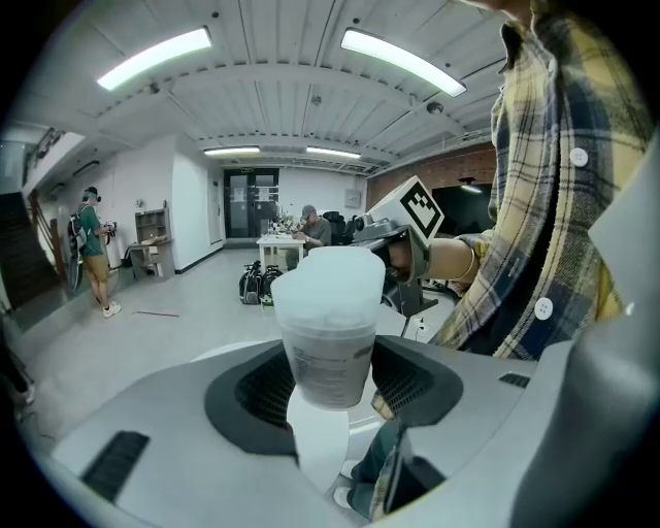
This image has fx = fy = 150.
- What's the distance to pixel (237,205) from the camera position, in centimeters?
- 430.5 centimeters.
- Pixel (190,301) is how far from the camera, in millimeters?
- 1626 millimeters.
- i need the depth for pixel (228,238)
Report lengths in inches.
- 177.0 inches.
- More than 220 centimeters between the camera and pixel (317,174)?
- Yep.
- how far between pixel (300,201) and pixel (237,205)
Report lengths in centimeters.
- 200.6 centimeters.
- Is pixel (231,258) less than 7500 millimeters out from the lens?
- Yep.
